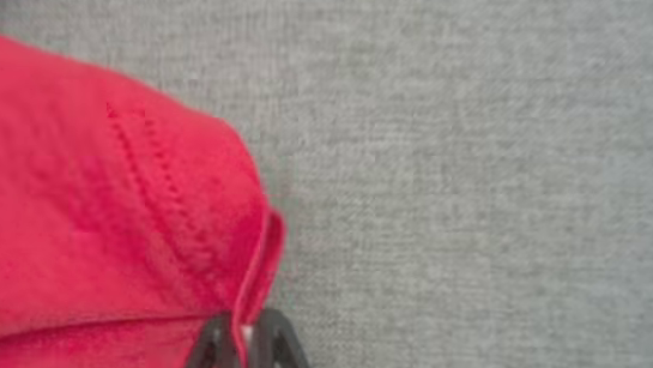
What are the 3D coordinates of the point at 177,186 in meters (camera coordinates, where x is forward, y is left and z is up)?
(0.104, 0.026, 0.000)

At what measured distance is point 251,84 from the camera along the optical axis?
0.127 metres

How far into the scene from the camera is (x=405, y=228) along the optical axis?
11.8cm

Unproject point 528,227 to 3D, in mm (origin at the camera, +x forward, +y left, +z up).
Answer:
(119, -37, -9)

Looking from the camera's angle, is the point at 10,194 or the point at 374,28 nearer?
the point at 10,194

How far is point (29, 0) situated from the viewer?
0.132 meters

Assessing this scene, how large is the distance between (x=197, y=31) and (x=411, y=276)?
6.8 cm

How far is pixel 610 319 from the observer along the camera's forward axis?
0.114 m

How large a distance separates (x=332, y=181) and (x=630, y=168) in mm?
55

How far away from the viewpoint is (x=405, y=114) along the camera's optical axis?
12.6 centimetres

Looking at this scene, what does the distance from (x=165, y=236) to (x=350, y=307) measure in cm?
3.7

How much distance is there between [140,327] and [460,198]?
0.219 feet

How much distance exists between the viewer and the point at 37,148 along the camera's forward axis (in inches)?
4.10

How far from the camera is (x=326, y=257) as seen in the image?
4.55 inches

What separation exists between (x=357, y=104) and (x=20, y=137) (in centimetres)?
6.6

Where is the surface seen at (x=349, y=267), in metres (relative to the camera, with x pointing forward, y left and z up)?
(0.115, -0.004, -0.016)

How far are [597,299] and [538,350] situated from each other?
0.014 meters

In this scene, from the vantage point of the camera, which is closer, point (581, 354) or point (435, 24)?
point (581, 354)

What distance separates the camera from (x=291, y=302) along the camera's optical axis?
113 millimetres

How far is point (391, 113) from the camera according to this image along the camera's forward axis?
12.6cm

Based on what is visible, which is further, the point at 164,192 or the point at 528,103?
the point at 528,103
